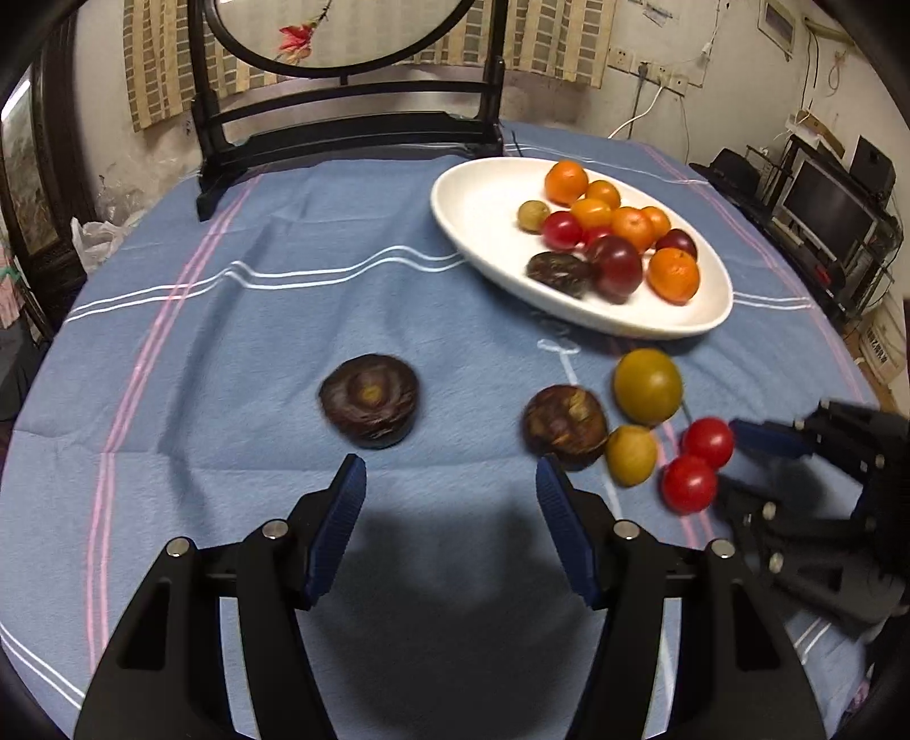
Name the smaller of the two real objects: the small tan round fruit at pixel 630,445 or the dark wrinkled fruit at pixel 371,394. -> The small tan round fruit.
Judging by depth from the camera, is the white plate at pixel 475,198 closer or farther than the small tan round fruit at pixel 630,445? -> Farther.
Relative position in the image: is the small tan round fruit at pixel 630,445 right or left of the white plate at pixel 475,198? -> Right.
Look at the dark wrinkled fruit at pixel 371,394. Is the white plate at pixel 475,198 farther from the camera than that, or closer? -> Farther.
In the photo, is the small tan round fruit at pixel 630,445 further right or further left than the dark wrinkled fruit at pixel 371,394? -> Right.
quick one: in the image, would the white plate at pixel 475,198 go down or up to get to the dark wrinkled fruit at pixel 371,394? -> Down.
